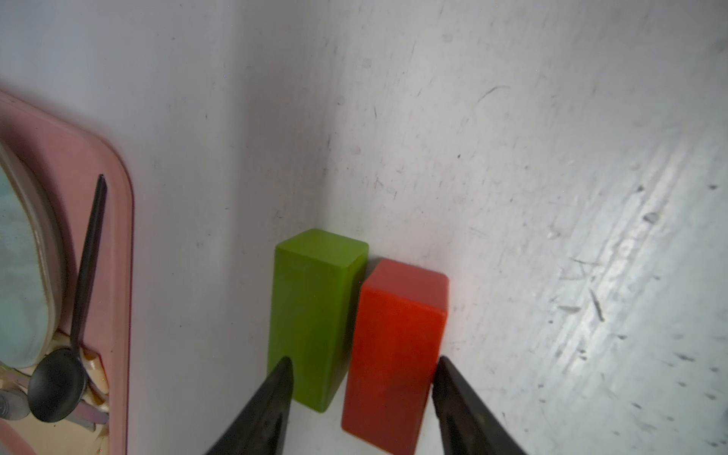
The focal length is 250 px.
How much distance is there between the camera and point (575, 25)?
7.9 centimetres

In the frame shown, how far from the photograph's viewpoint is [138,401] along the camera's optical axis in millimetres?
206

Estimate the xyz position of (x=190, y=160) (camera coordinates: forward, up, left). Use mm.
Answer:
(142, 32, 96)

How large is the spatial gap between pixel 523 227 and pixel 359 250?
0.203 ft

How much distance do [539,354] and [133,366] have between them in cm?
27.3

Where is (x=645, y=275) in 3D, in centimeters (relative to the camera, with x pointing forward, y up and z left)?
(8.4, -1.6, -9.4)

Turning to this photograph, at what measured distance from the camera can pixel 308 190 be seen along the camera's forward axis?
0.396ft

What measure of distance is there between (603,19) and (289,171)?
122 mm

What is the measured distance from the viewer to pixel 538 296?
96mm

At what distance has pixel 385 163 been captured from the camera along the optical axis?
0.350 feet

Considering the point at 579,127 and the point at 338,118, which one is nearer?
the point at 579,127

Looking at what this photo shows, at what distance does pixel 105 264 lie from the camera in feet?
0.60

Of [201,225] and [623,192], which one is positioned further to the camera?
[201,225]

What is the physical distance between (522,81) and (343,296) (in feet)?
0.30

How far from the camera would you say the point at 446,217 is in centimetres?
10.2

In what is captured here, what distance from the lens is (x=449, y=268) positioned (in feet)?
0.34

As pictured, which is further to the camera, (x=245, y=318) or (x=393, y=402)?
(x=245, y=318)

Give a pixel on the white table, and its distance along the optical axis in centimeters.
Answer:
[551,157], 8.7 centimeters
